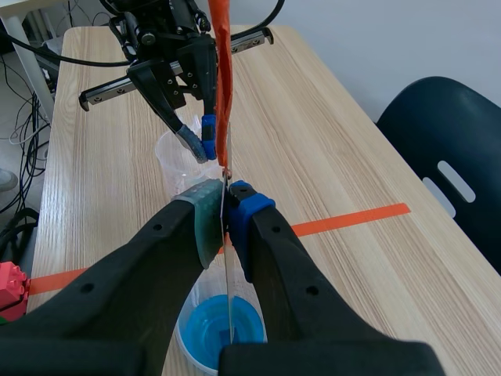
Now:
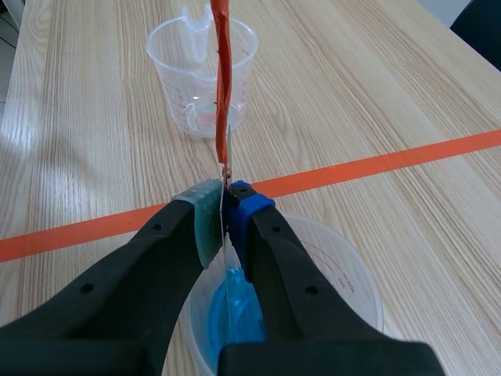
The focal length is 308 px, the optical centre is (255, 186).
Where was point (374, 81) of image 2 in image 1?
[313, 164]
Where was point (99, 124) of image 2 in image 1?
[114, 192]
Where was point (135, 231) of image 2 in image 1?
hidden
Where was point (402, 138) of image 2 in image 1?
[328, 209]
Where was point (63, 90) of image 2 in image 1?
[87, 163]
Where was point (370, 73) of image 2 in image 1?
[311, 157]
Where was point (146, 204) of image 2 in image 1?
hidden
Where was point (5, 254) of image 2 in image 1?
[50, 285]
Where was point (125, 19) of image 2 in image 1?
[133, 106]
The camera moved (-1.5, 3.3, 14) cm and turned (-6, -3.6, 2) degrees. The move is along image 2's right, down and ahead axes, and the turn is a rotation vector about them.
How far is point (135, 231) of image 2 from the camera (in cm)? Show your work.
Match in image 1: hidden, so can't triangulate
Estimated depth ≈ 25.2 cm
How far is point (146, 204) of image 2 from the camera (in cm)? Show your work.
Match in image 1: hidden, so can't triangulate
Estimated depth ≈ 26.7 cm
